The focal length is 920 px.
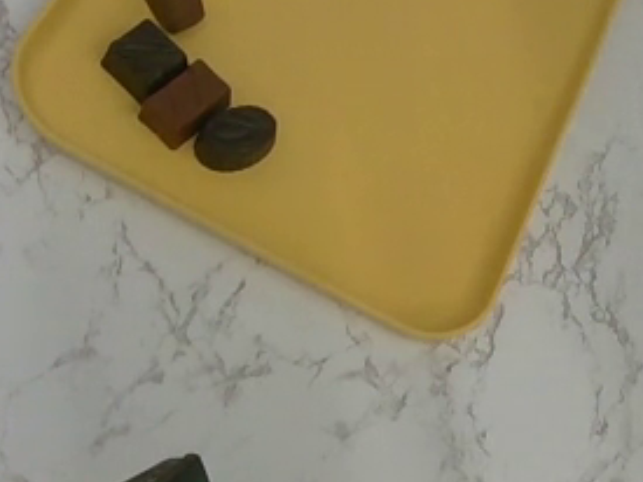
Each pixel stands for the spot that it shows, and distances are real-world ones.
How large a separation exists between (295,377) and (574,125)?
7.92 inches

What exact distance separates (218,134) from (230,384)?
10.3 centimetres

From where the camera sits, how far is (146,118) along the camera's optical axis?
39.8 cm

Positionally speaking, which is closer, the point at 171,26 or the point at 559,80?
the point at 171,26

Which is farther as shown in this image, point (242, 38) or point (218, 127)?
point (242, 38)

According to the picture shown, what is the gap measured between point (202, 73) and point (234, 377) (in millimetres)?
127

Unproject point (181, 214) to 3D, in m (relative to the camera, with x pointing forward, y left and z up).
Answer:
(0.392, 0.056, 0.010)

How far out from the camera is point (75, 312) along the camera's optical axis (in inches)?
14.68

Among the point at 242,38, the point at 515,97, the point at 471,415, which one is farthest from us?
the point at 515,97

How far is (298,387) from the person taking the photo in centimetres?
38.3

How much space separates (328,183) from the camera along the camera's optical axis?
0.418 metres

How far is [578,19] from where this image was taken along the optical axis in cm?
49.1

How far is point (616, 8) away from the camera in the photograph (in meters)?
0.494

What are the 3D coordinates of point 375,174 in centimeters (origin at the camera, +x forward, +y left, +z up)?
(42.6, -2.5, 3.0)

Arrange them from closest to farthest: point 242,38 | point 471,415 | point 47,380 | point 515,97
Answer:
point 47,380 → point 471,415 → point 242,38 → point 515,97

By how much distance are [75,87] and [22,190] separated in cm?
5.0

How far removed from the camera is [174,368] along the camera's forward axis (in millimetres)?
373

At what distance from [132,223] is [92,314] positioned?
0.137 ft

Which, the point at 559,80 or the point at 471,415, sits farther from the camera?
the point at 559,80

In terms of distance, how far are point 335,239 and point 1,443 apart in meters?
0.156

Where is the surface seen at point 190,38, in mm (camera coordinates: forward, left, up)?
(427, 55, 87)

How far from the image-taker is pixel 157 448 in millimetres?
360

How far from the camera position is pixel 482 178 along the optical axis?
440mm
